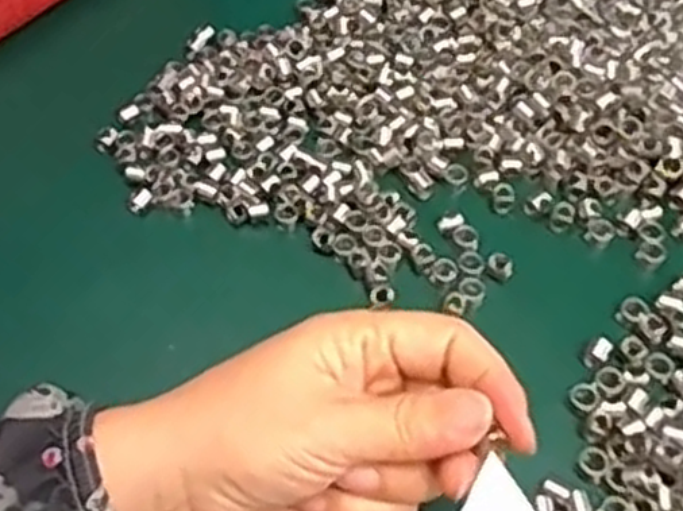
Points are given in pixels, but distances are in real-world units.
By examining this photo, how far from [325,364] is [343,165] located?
0.156 m

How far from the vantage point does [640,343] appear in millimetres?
397

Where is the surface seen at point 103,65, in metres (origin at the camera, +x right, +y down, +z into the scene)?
(-0.125, -0.100, 0.508)

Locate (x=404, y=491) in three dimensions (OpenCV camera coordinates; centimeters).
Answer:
(1.8, 7.1, 31.2)

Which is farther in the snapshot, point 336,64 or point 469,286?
point 336,64

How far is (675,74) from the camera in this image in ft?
1.493

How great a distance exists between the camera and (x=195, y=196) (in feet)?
1.445

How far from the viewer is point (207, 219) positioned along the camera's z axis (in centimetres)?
49.9

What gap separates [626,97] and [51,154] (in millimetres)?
277

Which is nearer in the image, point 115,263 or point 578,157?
point 578,157

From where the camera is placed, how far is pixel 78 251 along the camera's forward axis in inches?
19.84

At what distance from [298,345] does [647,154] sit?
0.670ft

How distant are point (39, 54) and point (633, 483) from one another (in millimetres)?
346

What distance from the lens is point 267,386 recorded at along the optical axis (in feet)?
0.998

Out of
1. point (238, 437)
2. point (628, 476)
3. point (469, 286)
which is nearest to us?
point (238, 437)

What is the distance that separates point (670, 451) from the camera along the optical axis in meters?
0.365

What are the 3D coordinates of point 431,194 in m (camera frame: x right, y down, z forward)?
(0.039, -0.027, 0.445)

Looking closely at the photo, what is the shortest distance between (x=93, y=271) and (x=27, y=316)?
0.133ft

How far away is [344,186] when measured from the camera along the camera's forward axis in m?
0.441

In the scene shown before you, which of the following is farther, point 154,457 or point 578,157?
point 578,157

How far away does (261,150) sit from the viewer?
0.454 metres

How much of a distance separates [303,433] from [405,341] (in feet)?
0.146

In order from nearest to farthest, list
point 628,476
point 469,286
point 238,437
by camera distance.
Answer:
point 238,437, point 628,476, point 469,286
